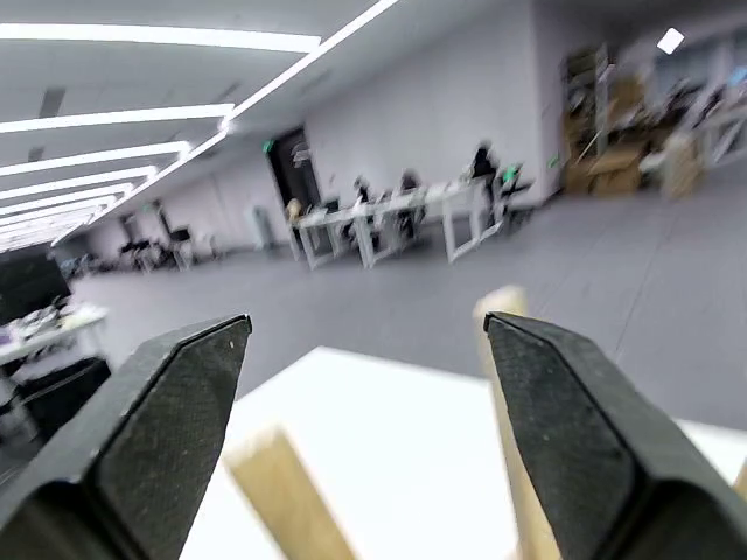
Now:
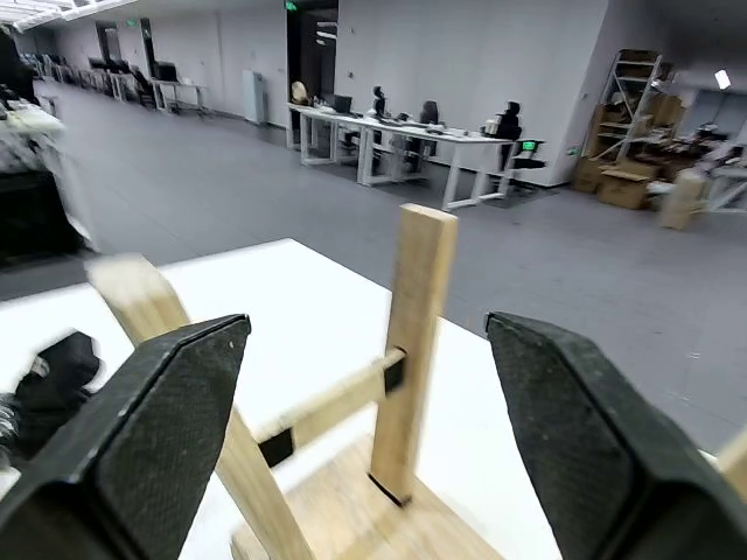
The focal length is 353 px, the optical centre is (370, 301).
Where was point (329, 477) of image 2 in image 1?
out of view
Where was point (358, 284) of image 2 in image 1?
[388, 371]
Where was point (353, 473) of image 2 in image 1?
out of view
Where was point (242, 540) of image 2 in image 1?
out of view
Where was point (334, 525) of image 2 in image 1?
out of view
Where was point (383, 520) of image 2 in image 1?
out of view
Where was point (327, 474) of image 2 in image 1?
out of view
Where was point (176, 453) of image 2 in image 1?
on the gripper
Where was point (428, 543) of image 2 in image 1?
out of view
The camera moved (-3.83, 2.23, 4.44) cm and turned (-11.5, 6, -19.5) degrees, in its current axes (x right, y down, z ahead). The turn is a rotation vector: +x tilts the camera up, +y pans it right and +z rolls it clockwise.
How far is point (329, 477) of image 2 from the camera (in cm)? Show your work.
Same point in image 1: out of view, so can't triangulate
Estimated depth ≈ 29.4 cm
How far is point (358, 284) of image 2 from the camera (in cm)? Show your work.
Same point in image 1: (388, 371)
Lens distortion: small
Corrected for the turn = (388, 371) rotated by (11.5, -6, 19.5) degrees = (339, 296)
Disparity in x = 339 - 358 = -19 px
Pixels from centre = 339 - 370 = -31 px
Depth = (focal length · move right - pixels from centre · move ahead) / disparity = (353 · (-3.83) - (-31) · 4.44) / (-19) = (-1351.99 - (-137.64)) / (-19) = -1214.35 / (-19) = 63.9 cm
